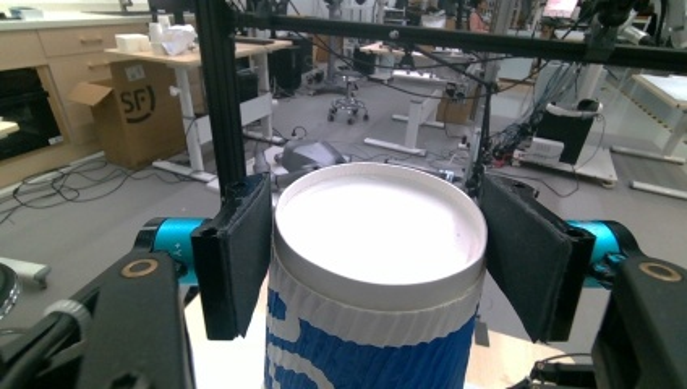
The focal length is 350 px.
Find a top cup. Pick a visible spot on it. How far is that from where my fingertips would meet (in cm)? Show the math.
Where the fingertips would meet: at (373, 217), depth: about 11.4 cm
Top cup: at (376, 276), depth: about 7.7 cm
Ahead = object depth - fingertip depth = 7.7 - 11.4 = -3.7 cm
Right of the fingertips: about -0.2 cm
Down from the fingertips: about 1.1 cm
Straight-line distance = sqrt(ahead^2 + right^2 + down^2) = sqrt((-3.7)^2 + (-0.2)^2 + 1.1^2) = 3.9 cm
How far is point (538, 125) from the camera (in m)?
2.510
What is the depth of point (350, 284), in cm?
7.2
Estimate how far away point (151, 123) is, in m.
2.234
